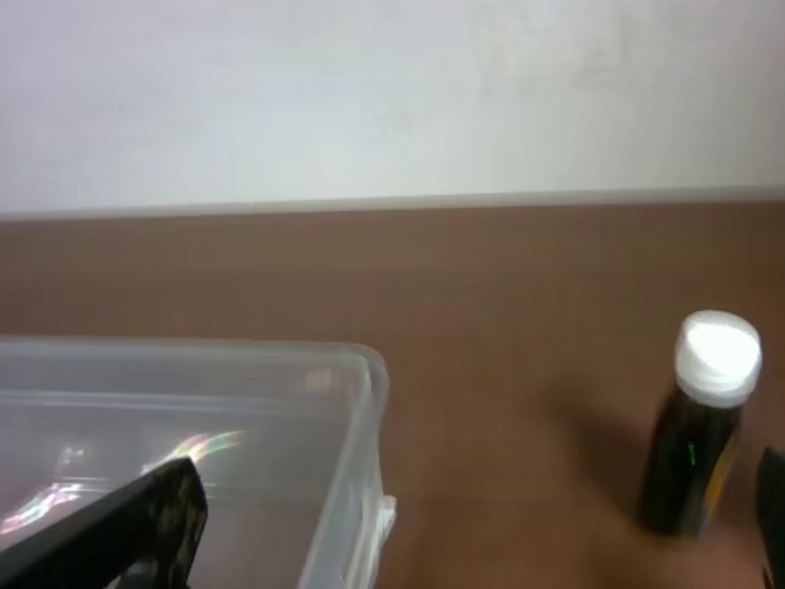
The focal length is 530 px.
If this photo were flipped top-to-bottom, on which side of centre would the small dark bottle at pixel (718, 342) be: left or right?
Right.

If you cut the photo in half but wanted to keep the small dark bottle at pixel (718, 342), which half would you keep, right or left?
Right.

